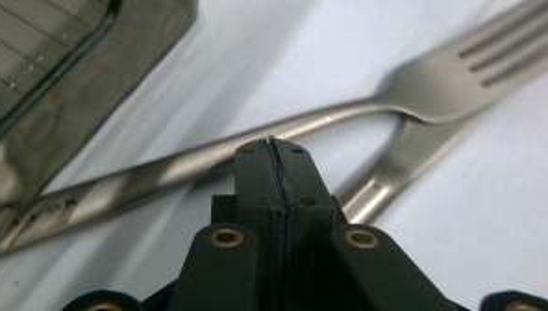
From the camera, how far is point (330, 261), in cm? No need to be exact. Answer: 7 cm
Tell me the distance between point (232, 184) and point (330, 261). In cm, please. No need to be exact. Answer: 4 cm
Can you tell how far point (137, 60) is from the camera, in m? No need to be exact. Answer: 0.11 m
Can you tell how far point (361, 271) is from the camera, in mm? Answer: 62 mm
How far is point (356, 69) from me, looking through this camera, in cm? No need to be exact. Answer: 13 cm
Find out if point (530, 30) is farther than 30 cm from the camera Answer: no
